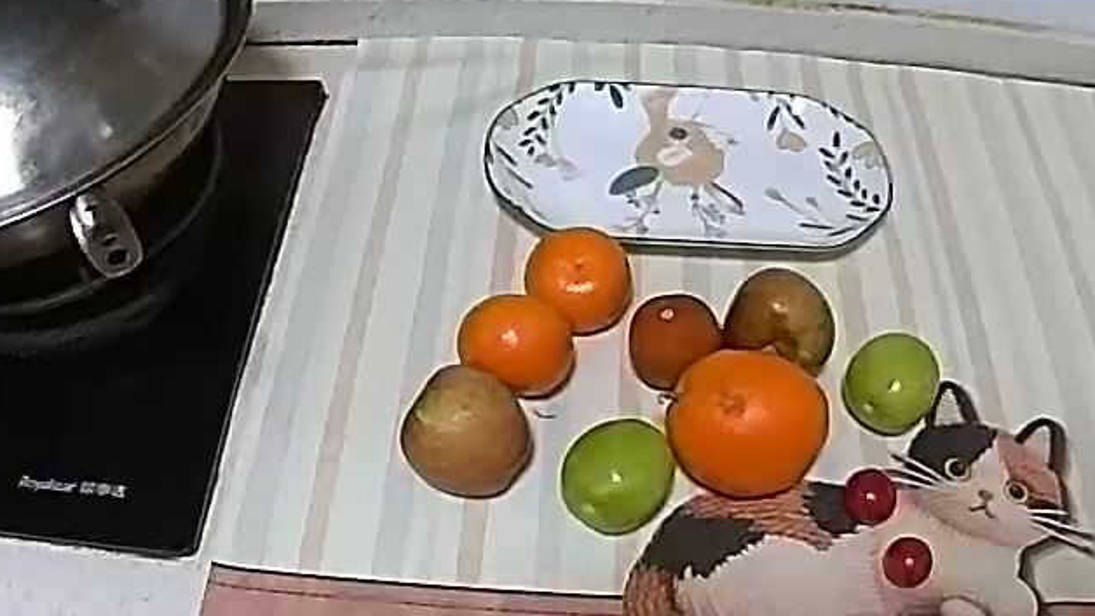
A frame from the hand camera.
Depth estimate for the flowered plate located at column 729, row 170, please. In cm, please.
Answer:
71.9
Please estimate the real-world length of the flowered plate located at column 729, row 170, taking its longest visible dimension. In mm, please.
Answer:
279
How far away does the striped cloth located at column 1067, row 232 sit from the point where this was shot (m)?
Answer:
0.694
